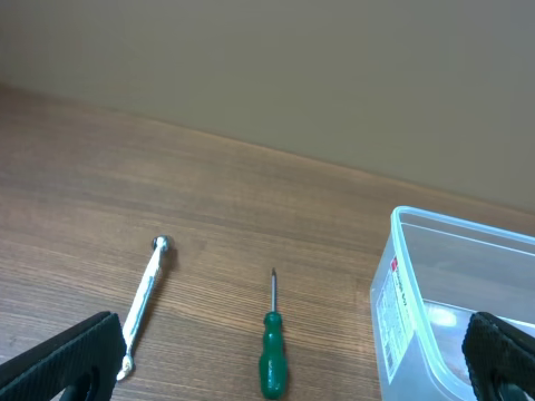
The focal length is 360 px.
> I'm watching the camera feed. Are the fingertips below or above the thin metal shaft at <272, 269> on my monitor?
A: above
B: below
B
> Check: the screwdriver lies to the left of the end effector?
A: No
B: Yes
B
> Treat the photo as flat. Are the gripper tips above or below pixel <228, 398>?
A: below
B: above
B
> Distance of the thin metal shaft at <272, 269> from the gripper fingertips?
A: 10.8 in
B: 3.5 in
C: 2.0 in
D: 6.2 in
A
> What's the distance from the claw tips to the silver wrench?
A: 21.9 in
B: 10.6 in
B
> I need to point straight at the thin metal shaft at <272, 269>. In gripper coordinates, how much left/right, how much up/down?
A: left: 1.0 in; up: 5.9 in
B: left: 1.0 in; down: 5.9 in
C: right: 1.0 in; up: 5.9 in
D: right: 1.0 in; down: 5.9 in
B
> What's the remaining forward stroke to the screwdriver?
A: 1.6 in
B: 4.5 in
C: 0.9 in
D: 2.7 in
B
